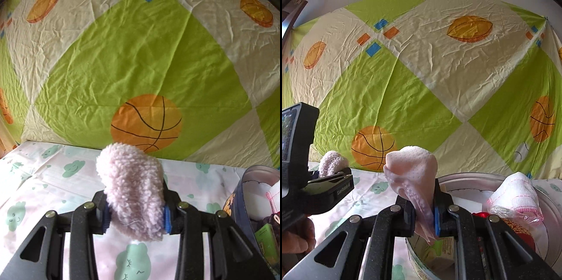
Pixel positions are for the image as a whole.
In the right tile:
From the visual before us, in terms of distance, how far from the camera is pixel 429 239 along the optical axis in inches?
3.34

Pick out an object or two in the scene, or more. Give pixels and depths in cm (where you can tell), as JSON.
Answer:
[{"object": "pink dotted sock", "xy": [412, 172], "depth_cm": 9.6}, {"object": "round metal tin", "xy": [550, 202]}]

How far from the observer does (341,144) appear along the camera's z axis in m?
0.368

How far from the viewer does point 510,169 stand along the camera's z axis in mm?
354

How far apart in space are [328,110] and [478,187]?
49.3 cm

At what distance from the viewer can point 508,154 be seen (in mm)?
349

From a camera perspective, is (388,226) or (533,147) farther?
(533,147)

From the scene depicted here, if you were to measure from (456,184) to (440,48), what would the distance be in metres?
0.341

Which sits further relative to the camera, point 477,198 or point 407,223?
point 477,198

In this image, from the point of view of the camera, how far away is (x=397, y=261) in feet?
0.411

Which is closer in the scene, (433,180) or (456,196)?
(433,180)

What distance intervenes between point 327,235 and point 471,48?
1.735 ft

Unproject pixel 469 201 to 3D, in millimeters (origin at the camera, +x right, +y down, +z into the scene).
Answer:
(93, 119, 228)

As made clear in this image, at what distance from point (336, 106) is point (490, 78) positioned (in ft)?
1.485

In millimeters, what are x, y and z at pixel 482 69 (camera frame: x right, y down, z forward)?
(159, -190, 292)

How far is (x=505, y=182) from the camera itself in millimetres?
228

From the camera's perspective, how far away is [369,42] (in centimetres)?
29.2

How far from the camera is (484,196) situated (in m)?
0.269
